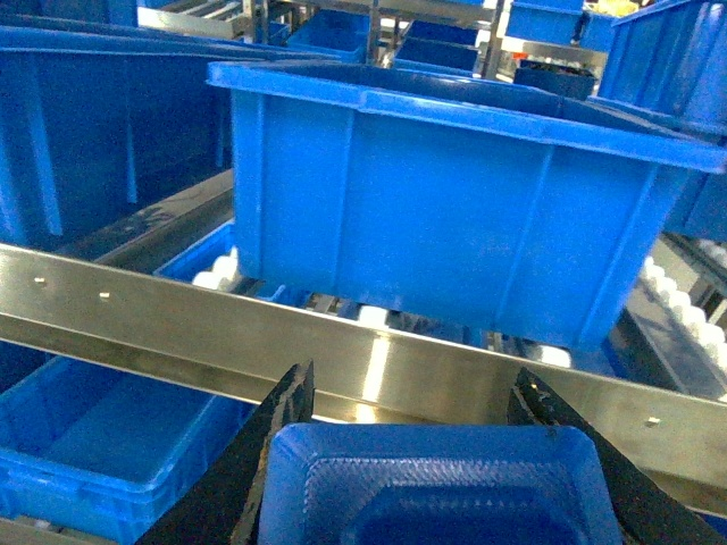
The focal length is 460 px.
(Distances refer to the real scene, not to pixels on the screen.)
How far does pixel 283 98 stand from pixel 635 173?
23.8cm

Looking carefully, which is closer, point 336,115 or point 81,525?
point 336,115

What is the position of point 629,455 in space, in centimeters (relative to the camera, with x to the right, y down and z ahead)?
(18.1, 12.1, 32.1)

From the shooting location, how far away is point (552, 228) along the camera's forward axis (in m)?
0.319

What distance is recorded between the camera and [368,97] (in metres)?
0.288

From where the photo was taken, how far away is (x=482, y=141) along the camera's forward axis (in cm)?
29.9

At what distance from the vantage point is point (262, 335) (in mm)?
332

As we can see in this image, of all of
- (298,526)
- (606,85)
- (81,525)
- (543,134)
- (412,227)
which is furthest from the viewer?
(606,85)

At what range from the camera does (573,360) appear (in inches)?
14.08

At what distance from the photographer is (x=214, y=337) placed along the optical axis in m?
0.344

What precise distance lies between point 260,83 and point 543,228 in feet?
0.705

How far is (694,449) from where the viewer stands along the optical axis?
1.011ft

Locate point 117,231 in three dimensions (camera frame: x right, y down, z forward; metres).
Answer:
(-0.230, -0.048, 0.414)

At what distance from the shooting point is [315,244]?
0.359m

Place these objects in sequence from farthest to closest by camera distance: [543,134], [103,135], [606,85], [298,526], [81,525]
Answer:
[606,85]
[81,525]
[103,135]
[543,134]
[298,526]

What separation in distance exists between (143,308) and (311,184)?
0.158 m

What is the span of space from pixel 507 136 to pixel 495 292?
0.376ft

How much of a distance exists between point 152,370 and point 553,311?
12.53 inches

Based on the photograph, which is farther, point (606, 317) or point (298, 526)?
point (606, 317)

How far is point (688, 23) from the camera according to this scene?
65.9 cm

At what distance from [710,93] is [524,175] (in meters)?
0.570

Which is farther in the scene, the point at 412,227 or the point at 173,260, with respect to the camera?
the point at 173,260

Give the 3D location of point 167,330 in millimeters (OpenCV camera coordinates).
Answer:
(-157, 36, 351)
